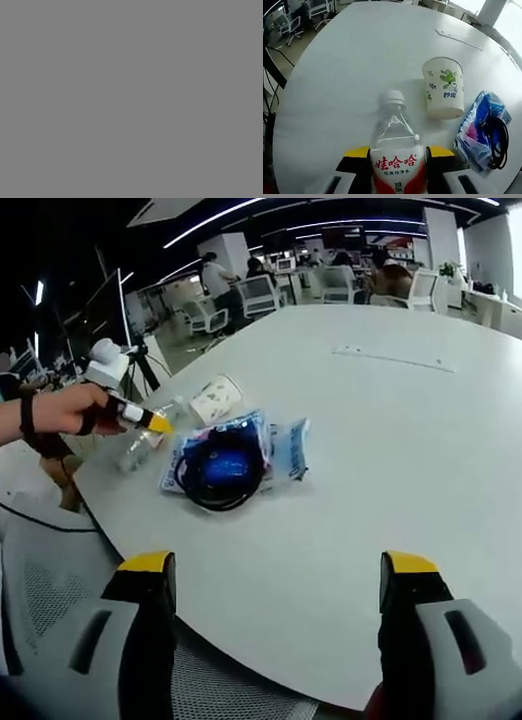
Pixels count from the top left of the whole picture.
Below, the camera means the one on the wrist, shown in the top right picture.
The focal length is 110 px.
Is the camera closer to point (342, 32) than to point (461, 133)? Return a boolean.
False
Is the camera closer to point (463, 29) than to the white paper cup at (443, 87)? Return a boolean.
False
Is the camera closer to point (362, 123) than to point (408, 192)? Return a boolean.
False
